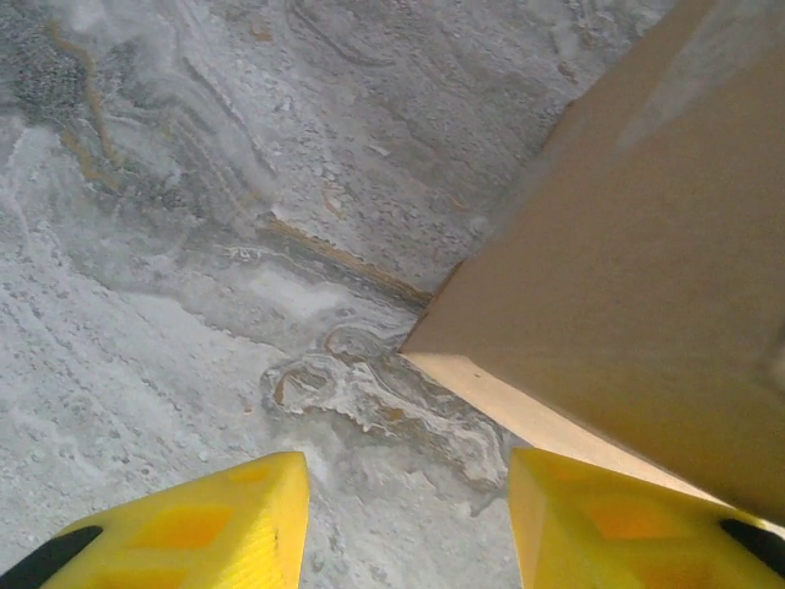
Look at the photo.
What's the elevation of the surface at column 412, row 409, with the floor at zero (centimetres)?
0.0 centimeters
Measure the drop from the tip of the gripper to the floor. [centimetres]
9.8 centimeters
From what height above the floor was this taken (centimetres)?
19.2 centimeters
